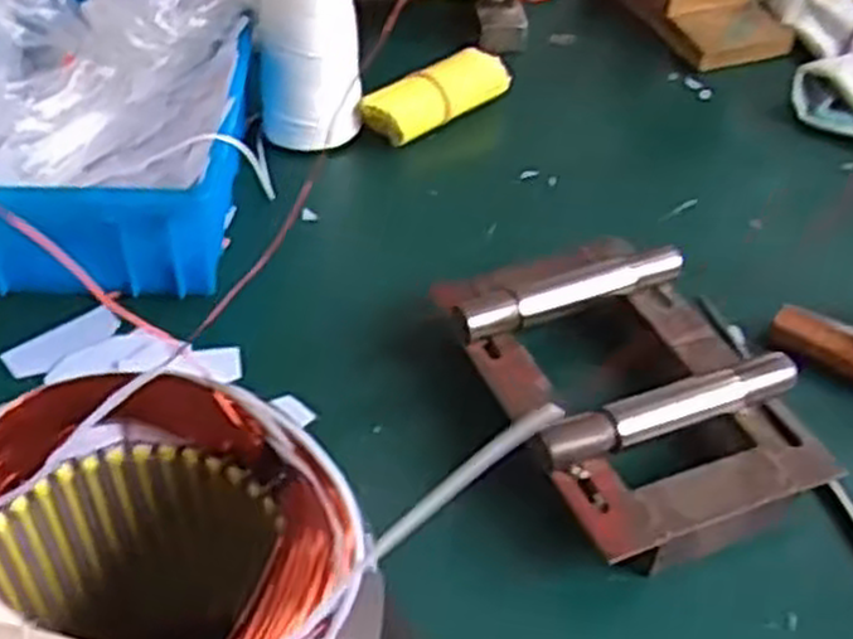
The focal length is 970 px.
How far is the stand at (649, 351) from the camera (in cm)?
50.9
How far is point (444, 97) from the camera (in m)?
0.715
